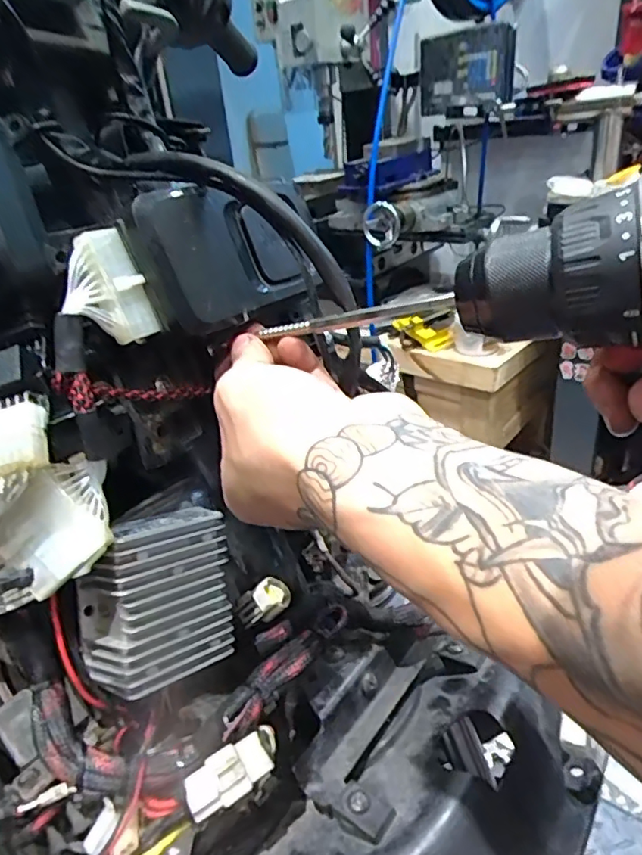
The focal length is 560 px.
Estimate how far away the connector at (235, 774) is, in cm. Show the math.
Endpoints: (186, 803), (276, 743)
Real size ≈ 5.3 cm
Size in the image = √((276 - 186)² + (803 - 743)²) = 108 px
Depth = focal length · real size / size in the image = 560 · 5.3 / 108 = 27.5 cm
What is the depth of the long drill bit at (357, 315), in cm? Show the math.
Endpoints: (260, 337), (455, 300)
Real size ≈ 8.9 cm
Size in the image = √((455 - 260)² + (337 - 300)²) = 198 px
Depth = focal length · real size / size in the image = 560 · 8.9 / 198 = 25.2 cm
